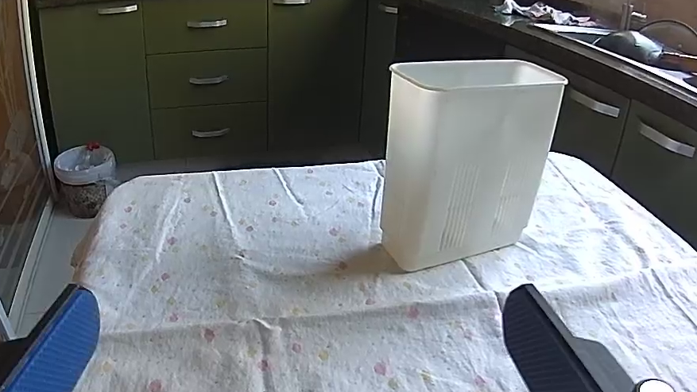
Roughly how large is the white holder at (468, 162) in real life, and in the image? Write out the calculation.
Real span ~ 17.1 cm
Opposite edges: (466, 258), (479, 59)
Apparent span = sqrt((479 - 466)**2 + (258 - 59)**2) = 199 px
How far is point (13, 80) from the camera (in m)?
1.424
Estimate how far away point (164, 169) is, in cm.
202.7
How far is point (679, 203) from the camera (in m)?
0.640
